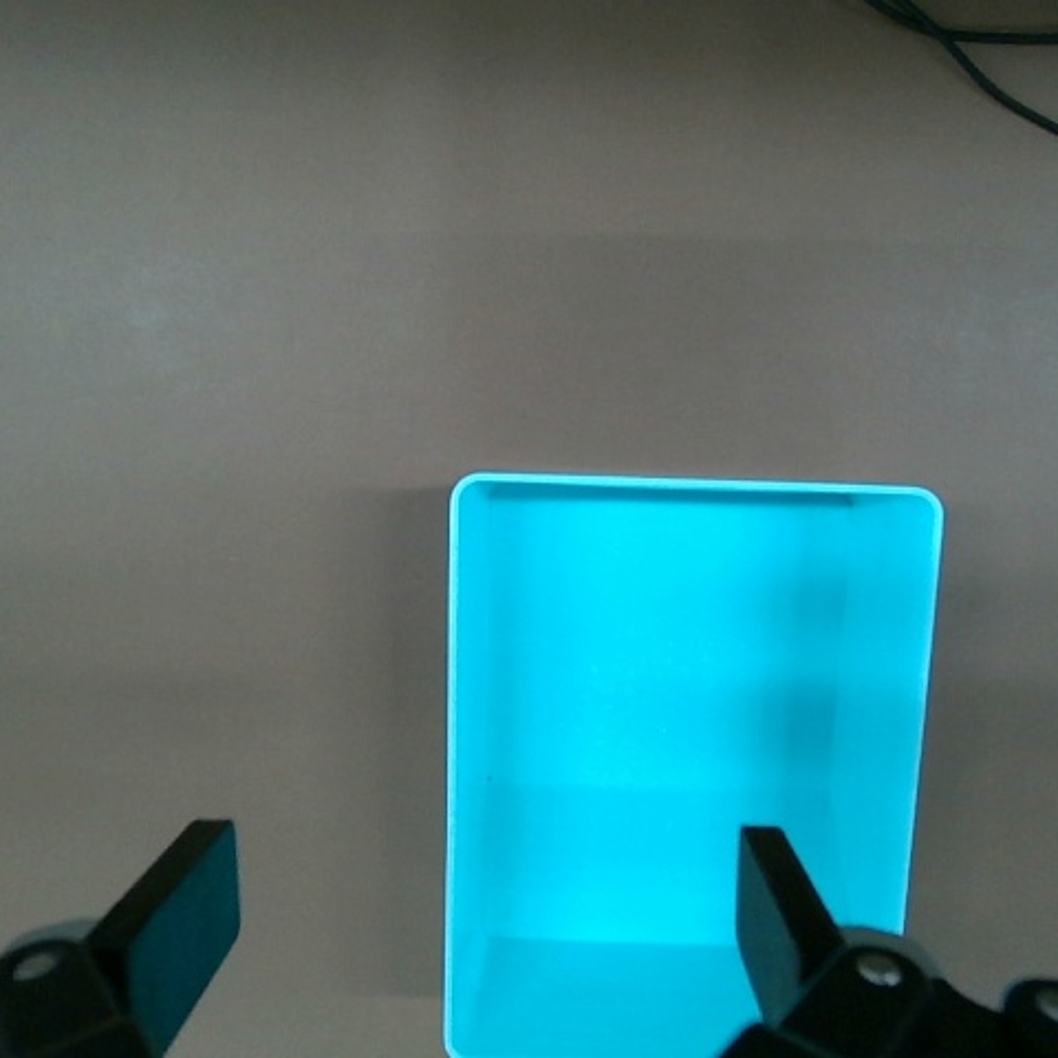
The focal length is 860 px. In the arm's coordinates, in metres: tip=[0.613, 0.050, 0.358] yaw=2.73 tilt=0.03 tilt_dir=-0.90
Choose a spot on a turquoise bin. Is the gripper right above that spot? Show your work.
Turquoise bin: pixel (691, 660)
Where the gripper would land: (542, 569)
Offset right in the picture ~ 0.091 m
Offset up in the picture ~ -0.058 m
Picture right, in the arm's axes = (cos(yaw), sin(yaw)) = (cos(2.73), sin(2.73)) = (-0.916, 0.400)
Picture up, in the arm's axes = (-sin(yaw), cos(yaw)) = (-0.400, -0.916)
Move = offset right * picture right + offset up * picture up = 0.091 * (-0.916, 0.400) + (-0.058) * (-0.400, -0.916) = (-0.060, 0.090) m
New position = tip + move = (0.613, 0.050) + (-0.060, 0.090) = (0.553, 0.140) m
Length of the move = sqrt((-0.060)**2 + 0.090**2) = 0.108 m
Lined up (within 0.02 m)? 0.108 >= 0.02, so no
